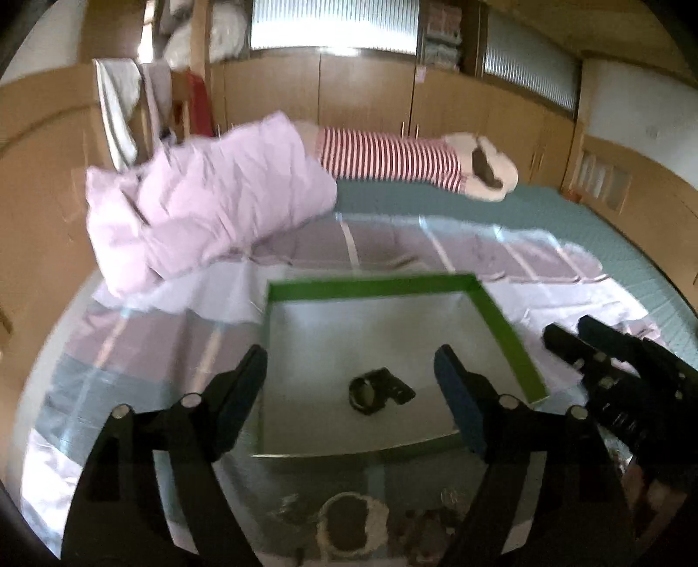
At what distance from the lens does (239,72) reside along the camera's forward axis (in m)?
0.757

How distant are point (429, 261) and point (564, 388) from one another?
1.097 ft

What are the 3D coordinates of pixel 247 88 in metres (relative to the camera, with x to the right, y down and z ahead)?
(-0.401, -0.743, 0.808)

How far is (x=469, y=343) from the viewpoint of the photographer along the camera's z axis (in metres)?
0.332

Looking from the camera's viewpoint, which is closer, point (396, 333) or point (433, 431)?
point (433, 431)

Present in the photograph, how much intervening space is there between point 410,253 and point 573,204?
122.1 cm

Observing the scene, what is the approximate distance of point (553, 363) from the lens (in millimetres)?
284

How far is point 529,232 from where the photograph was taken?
61.0 cm

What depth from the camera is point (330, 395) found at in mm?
271

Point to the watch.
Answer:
[378, 389]

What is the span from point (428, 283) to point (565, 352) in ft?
0.761

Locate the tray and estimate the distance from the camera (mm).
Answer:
[497, 316], 290 mm

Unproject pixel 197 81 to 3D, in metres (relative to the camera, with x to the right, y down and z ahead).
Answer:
(-0.551, -0.712, 0.661)

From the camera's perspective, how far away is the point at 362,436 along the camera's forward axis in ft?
0.764

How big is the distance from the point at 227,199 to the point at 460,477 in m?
0.529

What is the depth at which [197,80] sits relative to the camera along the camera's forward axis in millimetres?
663

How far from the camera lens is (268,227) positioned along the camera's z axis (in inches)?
19.26

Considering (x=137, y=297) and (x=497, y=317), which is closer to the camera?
(x=497, y=317)

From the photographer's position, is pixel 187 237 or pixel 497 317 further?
pixel 187 237
